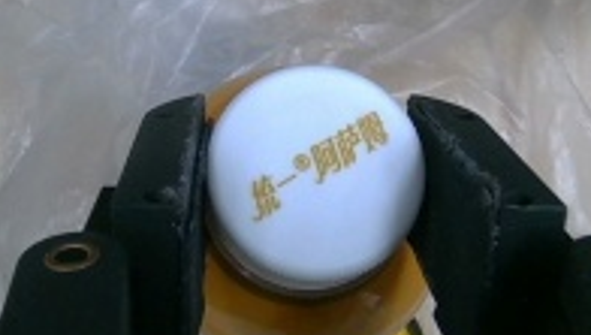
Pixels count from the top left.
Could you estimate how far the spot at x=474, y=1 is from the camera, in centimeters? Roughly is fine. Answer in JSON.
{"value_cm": 25}
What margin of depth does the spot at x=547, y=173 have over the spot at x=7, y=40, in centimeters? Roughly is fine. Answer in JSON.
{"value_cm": 5}
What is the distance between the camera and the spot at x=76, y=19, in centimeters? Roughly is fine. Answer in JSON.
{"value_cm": 22}
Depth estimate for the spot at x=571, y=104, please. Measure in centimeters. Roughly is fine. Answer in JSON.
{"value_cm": 26}
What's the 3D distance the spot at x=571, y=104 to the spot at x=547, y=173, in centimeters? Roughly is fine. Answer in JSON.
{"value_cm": 3}
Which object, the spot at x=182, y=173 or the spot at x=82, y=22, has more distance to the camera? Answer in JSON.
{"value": "spot at x=82, y=22"}
